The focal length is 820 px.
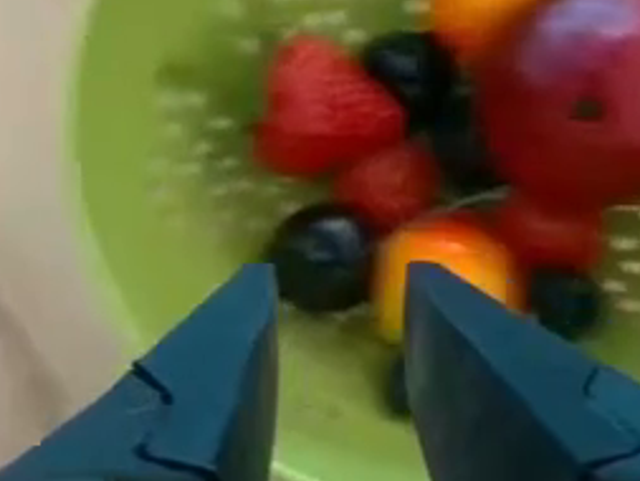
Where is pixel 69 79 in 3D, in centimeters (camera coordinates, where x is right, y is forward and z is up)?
(-4.8, 15.3, 3.1)

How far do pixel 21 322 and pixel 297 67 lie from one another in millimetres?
230

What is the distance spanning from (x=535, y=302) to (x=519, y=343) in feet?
0.346

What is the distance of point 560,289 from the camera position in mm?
183

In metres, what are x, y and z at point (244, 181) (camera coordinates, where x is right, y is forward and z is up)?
(-0.018, 0.194, 0.014)

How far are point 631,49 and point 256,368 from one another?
10.8cm

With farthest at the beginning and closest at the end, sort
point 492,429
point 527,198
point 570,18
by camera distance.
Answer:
1. point 527,198
2. point 570,18
3. point 492,429

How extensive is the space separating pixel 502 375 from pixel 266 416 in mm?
25

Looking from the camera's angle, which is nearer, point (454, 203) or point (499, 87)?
point (499, 87)

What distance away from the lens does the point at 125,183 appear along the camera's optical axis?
0.532 feet

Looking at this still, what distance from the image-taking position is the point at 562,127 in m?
0.157

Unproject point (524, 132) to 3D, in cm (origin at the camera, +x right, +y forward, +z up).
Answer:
(4.0, 16.3, 2.1)

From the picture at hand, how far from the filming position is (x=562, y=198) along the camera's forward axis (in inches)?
6.69

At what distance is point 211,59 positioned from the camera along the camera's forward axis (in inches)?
7.28

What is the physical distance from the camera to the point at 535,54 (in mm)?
160

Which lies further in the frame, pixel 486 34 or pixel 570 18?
pixel 486 34

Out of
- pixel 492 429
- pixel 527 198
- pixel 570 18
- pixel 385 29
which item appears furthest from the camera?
pixel 385 29

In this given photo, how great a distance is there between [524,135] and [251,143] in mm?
66

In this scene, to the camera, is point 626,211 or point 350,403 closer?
point 350,403

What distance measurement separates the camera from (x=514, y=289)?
182 millimetres

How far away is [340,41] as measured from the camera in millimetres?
200

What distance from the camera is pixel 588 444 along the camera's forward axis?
6.5 cm
